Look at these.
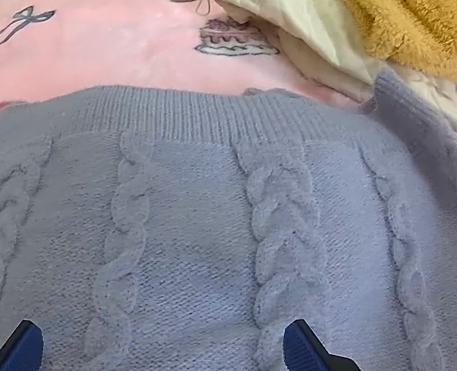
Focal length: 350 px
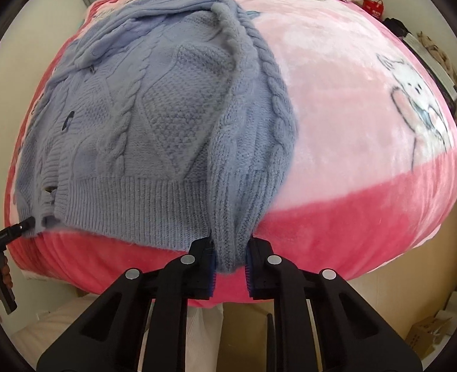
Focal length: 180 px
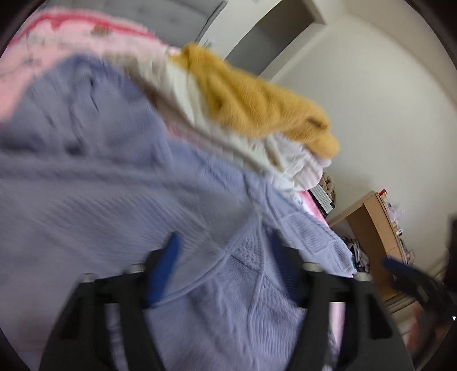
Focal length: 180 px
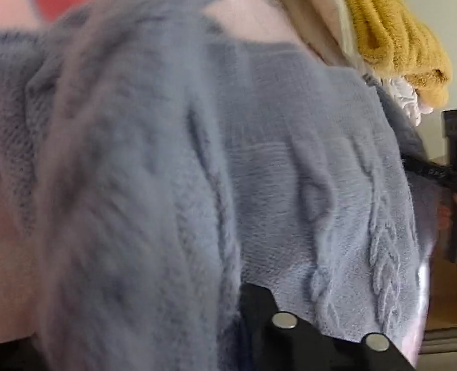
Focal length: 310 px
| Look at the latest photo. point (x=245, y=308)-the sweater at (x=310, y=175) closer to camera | point (x=245, y=308) |
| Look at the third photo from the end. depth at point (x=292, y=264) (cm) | 7 |
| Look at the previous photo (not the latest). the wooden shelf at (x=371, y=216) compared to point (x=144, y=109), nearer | point (x=144, y=109) |
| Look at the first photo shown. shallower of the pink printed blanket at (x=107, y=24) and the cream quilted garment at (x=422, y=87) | cream quilted garment |
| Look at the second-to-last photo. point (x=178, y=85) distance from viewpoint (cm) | 25 |
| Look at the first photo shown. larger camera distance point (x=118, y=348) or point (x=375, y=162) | point (x=375, y=162) |
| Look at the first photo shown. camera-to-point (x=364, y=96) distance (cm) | 31 |
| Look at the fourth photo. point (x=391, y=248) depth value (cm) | 19 |
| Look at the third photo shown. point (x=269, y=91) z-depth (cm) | 30 |
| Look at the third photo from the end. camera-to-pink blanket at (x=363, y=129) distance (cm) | 12 |
